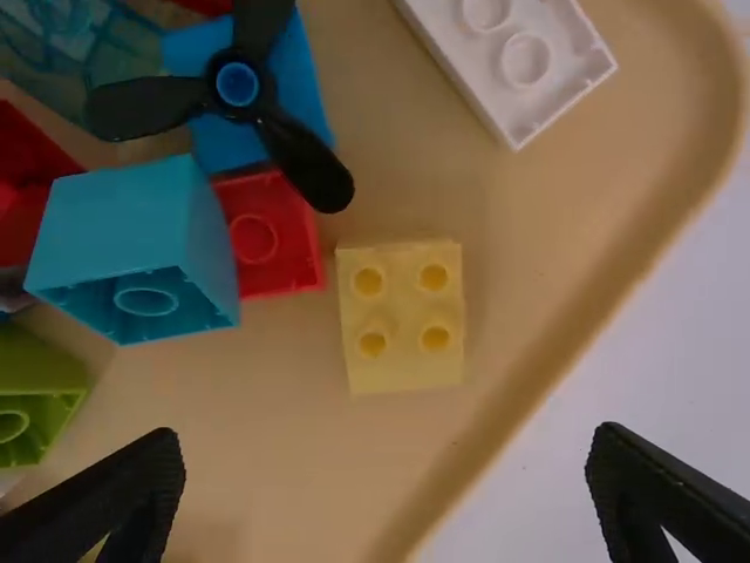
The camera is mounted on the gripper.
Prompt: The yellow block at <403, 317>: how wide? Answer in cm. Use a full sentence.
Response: The physical width of the yellow block at <403, 317> comes out to 3.3 centimeters.

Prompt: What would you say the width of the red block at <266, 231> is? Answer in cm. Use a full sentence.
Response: The physical width of the red block at <266, 231> comes out to 2.3 centimeters.

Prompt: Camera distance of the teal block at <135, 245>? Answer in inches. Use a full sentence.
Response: In this image, the depth of the teal block at <135, 245> is roughly 3.8 inches.

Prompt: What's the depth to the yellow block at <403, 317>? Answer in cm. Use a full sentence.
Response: From the viewpoint of this photo, the yellow block at <403, 317> is 12.2 centimeters away.

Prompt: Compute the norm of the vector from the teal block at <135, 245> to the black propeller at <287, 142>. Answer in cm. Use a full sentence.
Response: The segment joining the teal block at <135, 245> and the black propeller at <287, 142> has a length of 4.0 centimeters.

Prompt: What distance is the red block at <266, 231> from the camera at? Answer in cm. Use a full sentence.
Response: The camera is separated from the red block at <266, 231> by 12.2 centimeters.

